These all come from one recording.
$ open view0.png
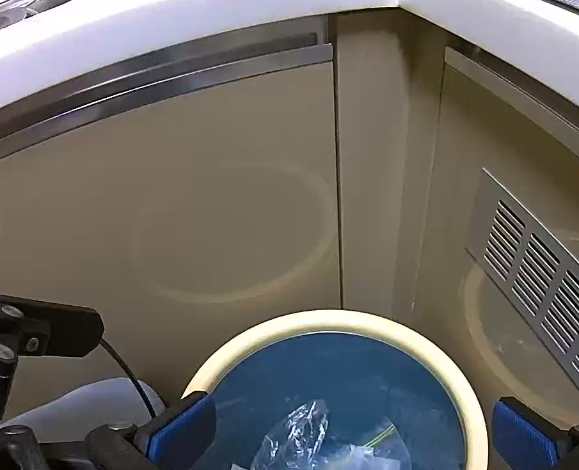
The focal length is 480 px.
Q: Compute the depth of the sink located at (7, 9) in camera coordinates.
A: 52.3 cm
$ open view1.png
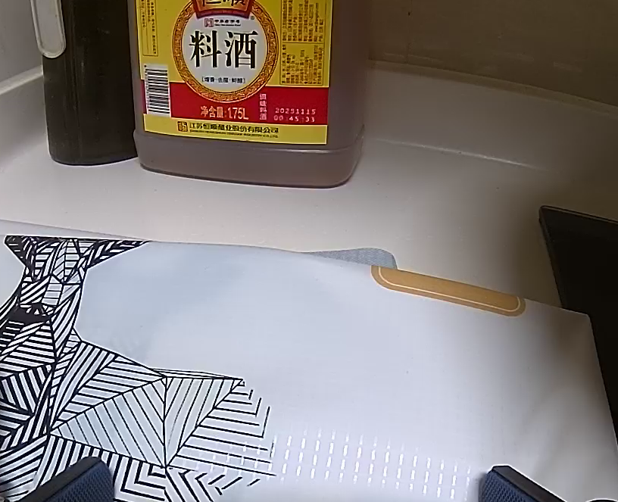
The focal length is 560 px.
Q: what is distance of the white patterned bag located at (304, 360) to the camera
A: 16.9 cm
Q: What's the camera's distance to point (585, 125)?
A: 36.6 cm
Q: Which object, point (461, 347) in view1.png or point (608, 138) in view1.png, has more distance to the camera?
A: Point (608, 138) in view1.png
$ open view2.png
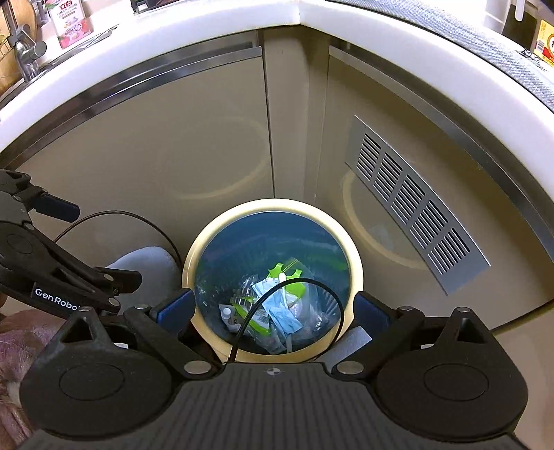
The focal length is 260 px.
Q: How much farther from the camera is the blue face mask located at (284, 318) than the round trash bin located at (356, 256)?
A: 13.8 cm
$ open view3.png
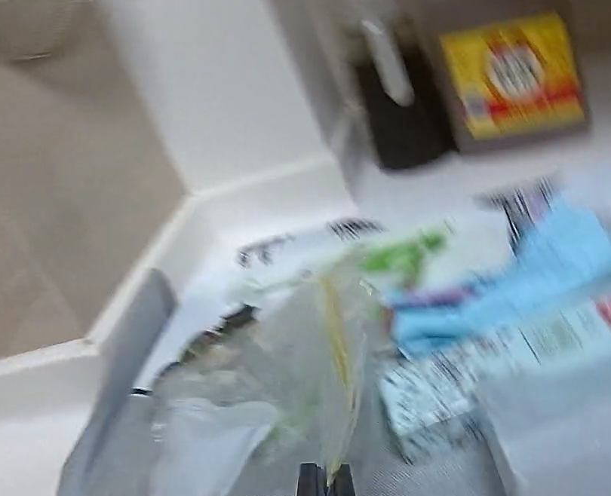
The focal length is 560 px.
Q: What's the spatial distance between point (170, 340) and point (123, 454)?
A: 11.2 cm
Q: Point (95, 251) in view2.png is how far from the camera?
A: 39.5 cm
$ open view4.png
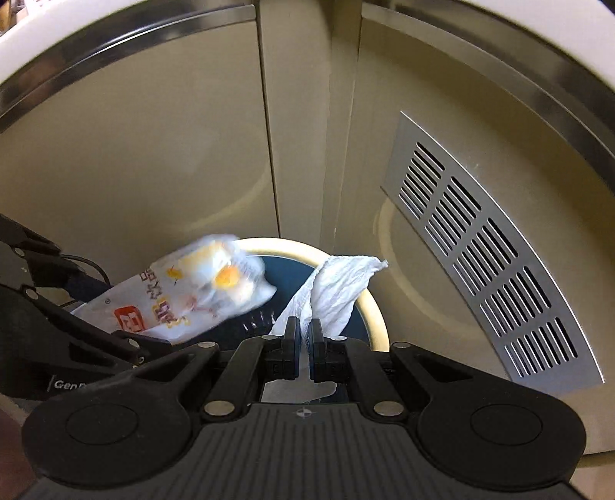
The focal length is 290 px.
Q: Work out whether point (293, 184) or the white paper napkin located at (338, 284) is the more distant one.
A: Point (293, 184)
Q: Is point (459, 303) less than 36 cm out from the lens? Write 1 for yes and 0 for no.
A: 1
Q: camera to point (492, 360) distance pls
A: 18.4 cm
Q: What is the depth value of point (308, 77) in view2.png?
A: 33.6 cm
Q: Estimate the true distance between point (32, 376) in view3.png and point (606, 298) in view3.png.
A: 39.8 cm
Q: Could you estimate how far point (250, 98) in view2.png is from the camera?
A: 32.8 cm
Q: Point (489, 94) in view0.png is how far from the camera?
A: 29.7 cm
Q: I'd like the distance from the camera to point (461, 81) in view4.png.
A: 12.4 cm
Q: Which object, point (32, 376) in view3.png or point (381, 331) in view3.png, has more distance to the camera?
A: Point (32, 376) in view3.png
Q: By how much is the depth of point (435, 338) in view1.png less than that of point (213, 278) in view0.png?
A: 28.2 cm
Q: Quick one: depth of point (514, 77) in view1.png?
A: 37.8 cm
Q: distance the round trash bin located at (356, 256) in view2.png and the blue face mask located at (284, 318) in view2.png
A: 23.1 cm
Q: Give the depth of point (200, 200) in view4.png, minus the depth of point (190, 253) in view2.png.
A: -11.0 cm
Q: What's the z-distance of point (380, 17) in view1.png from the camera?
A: 37.7 cm
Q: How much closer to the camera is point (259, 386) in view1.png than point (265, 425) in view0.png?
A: 38.2 cm
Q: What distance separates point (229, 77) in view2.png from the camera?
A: 28.9 cm
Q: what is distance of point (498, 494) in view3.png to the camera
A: 21.5 cm
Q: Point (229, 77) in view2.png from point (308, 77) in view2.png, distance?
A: 12.2 cm
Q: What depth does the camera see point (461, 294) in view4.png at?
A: 20.2 cm
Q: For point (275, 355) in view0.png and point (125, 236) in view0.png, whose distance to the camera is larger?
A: Point (275, 355) in view0.png
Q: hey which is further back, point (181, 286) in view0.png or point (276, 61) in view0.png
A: Point (181, 286) in view0.png
